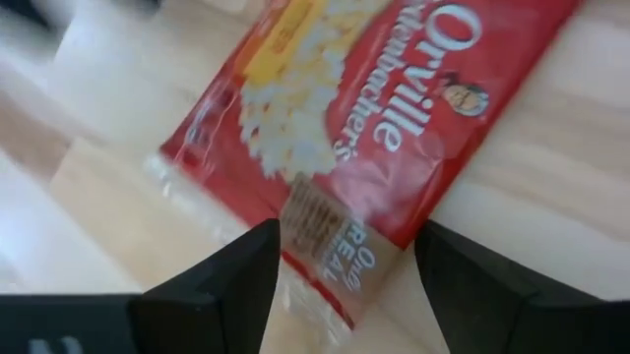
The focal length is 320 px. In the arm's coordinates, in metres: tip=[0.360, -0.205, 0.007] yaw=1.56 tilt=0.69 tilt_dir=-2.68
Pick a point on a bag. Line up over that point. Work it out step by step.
Bag: pixel (345, 147)
Where the gripper would land: (350, 234)
Error right in the picture ≈ 0.000 m
Error up in the picture ≈ 0.029 m
Picture right, in the arm's axes = (cos(yaw), sin(yaw)) = (cos(1.56), sin(1.56)) = (0.011, 1.000)
Picture up, in the arm's axes = (-sin(yaw), cos(yaw)) = (-1.000, 0.011)
Move = error right × picture right + error up × picture up = 0.000 × (0.011, 1.000) + 0.029 × (-1.000, 0.011) = (-0.029, 0.000) m
Target = tip + move = (0.360, -0.205) + (-0.029, 0.000) = (0.331, -0.205) m
Distance to move = √((-0.029)² + 0.000²) = 0.029 m
Lined up before the move (within 0.02 m)? 0.029 ≥ 0.02, so no
